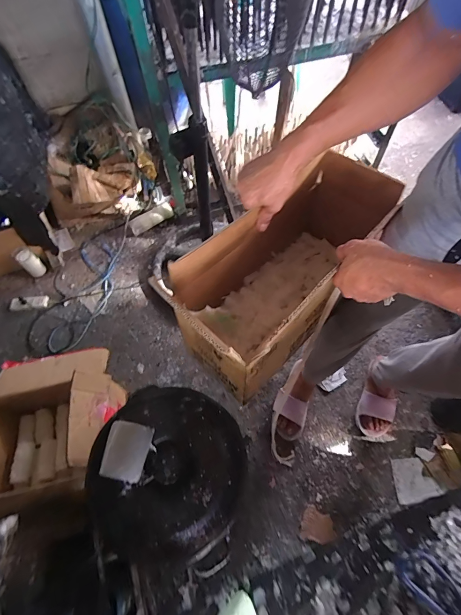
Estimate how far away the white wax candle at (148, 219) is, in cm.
147.8
